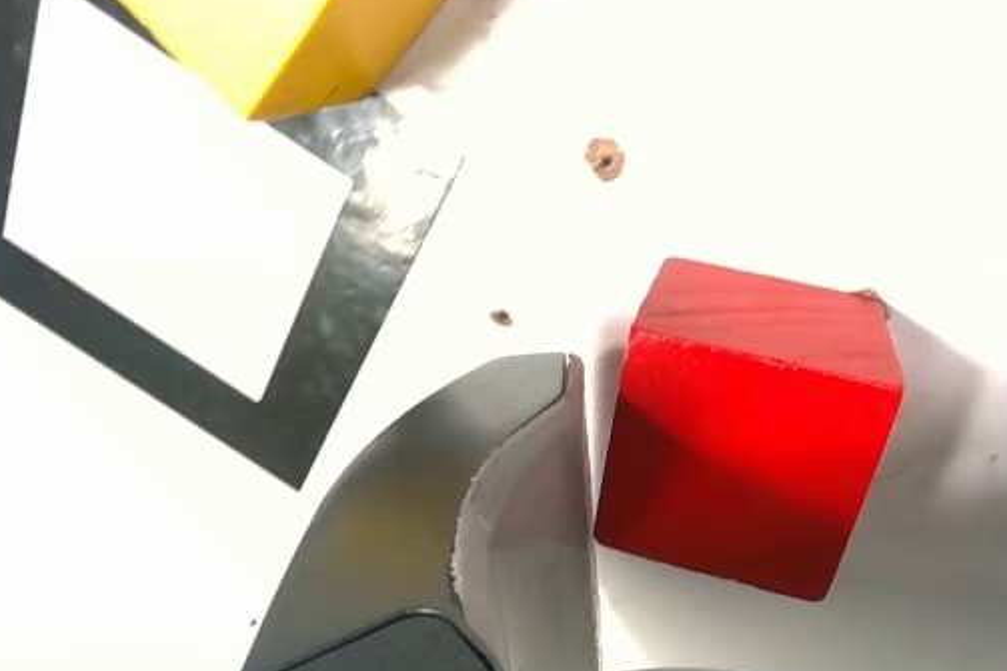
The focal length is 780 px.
1. A pointer held at the red cube at [763, 383] should indicate the yellow cube at [291, 33]. Which way in the image does it aim horizontally, left or right? Format: JSON
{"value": "left"}
2. A curtain is lowered over the photo from its top edge. Which of the red cube at [763, 383] or the yellow cube at [291, 33] gets covered first? Format: JSON
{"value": "the yellow cube"}
3. If a robot asked for the leftmost of the yellow cube at [291, 33] and the red cube at [763, 383] picked the yellow cube at [291, 33], did it make a mistake? Format: JSON
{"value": "no"}
